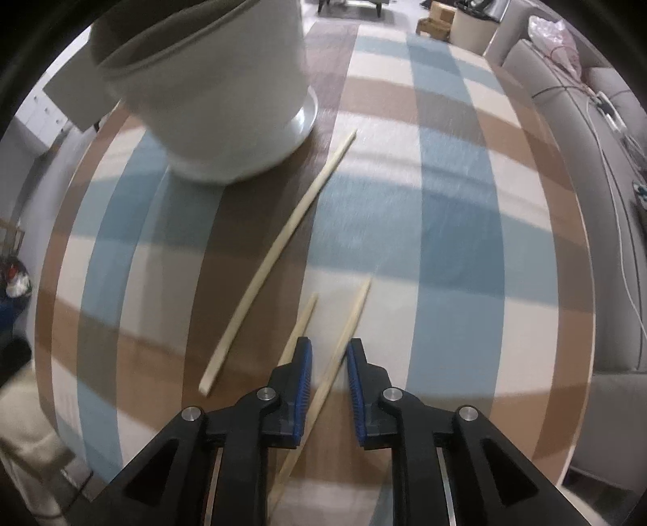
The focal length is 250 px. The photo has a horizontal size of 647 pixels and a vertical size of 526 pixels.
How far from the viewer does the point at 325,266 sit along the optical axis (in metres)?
0.139

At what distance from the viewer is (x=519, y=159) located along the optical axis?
0.161m

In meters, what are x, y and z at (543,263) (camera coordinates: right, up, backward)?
(0.166, 0.014, -0.141)

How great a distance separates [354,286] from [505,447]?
10.8cm

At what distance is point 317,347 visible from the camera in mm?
130

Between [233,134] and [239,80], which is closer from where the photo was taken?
[239,80]

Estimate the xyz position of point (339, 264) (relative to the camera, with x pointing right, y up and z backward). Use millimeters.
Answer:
(5, 10, -140)

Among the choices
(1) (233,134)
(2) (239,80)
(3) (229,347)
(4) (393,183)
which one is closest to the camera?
(2) (239,80)

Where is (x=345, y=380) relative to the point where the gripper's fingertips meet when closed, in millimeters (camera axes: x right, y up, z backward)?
(7, -17, 2)

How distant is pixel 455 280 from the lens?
5.43 inches

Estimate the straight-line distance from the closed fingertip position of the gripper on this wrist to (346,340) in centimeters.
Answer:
0.9

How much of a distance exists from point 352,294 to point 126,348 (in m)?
0.162

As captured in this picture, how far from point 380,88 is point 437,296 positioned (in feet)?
0.612

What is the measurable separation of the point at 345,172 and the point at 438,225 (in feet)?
0.226

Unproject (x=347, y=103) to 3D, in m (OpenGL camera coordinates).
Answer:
(0.014, 0.145, -0.167)

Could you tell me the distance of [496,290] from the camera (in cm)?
13.7

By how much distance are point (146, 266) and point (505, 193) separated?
273mm

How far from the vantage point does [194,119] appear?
0.291 ft

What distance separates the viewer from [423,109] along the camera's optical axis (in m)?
0.168

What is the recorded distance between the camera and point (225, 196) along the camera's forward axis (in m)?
0.149

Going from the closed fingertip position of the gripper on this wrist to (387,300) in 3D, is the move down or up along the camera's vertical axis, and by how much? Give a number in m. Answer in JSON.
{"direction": "up", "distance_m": 0.026}

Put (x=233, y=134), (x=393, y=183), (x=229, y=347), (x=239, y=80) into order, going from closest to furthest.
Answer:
(x=239, y=80), (x=233, y=134), (x=229, y=347), (x=393, y=183)

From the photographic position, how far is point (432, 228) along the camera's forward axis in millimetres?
144

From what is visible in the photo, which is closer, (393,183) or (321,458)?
(321,458)

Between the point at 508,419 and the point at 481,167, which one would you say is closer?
the point at 508,419

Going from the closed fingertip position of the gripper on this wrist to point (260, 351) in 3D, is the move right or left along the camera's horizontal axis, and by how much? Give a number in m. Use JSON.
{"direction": "left", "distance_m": 0.039}

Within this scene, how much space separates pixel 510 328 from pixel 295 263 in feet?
0.478
